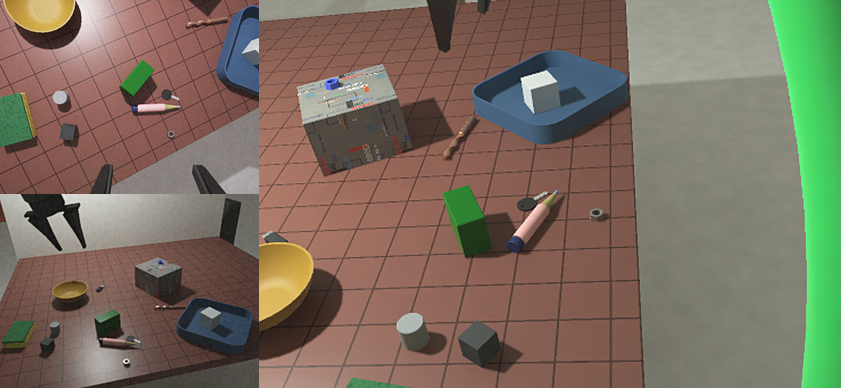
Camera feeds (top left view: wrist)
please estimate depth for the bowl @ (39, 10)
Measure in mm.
approx. 402 millimeters
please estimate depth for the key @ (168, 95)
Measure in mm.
approx. 447 millimeters
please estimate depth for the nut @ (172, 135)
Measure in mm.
approx. 448 millimeters
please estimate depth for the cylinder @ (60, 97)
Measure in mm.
approx. 388 millimeters
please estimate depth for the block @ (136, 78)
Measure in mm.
approx. 384 millimeters
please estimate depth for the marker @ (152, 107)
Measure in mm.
approx. 426 millimeters
